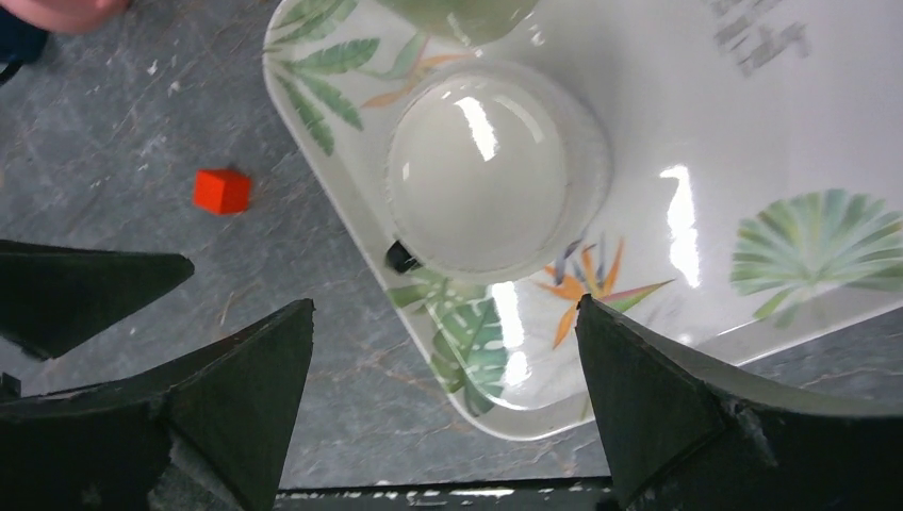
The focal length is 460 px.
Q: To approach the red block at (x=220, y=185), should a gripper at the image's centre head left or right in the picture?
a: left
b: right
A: a
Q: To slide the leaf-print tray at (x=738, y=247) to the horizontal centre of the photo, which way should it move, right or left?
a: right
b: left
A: b
